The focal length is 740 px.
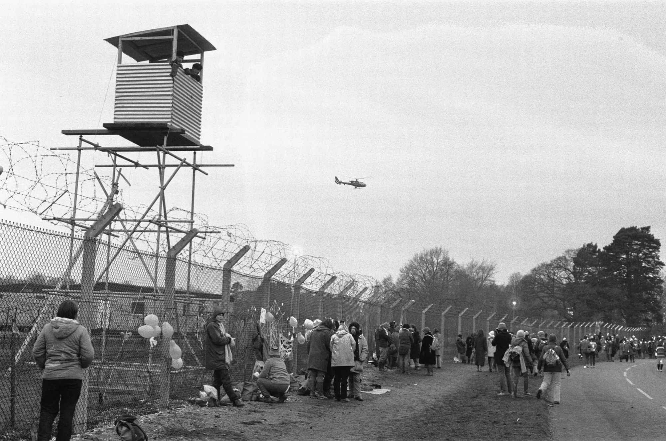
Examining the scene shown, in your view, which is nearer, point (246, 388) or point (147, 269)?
point (147, 269)

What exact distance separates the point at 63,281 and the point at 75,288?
0.29 meters

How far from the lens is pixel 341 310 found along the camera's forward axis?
64.0 feet

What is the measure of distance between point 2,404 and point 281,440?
3.34 m

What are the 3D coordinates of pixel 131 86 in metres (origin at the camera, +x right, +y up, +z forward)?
(-5.29, 3.51, 19.47)

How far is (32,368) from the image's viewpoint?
348 inches

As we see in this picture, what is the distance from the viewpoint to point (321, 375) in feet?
46.9

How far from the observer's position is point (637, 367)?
40.2 metres

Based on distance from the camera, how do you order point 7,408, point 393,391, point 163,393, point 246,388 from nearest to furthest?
point 7,408
point 163,393
point 246,388
point 393,391

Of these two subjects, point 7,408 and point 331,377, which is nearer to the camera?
point 7,408

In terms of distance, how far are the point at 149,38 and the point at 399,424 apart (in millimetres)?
13460

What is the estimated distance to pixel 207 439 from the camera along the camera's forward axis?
8797 mm

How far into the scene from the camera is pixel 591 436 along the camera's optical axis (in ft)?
34.8

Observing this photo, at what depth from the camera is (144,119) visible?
1914cm

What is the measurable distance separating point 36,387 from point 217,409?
3.02 m

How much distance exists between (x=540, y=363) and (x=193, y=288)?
9508mm

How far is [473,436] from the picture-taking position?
10.3m

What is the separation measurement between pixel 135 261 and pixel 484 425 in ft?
19.2

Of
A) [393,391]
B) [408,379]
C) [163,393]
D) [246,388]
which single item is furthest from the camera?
[408,379]

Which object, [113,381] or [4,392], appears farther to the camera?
[113,381]

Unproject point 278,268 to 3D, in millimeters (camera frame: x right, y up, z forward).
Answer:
(-1011, -900, 13781)

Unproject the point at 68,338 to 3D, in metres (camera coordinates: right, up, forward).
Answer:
(-2.40, -1.08, 6.75)

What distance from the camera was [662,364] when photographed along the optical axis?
36688 millimetres
